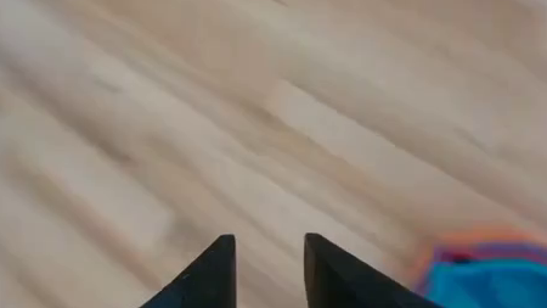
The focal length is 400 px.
How far into the scene is the point at 189,4, counting from the camera? Answer: ~272 millimetres.
I want to know how far the point at 333,68 is from the camera. Answer: ~244 millimetres.
Out of the point at 340,146 and the point at 144,124, which one is the farther away? Answer: The point at 144,124.
I'd like the distance from the camera to the point at 185,251. Answer: ~276 millimetres.
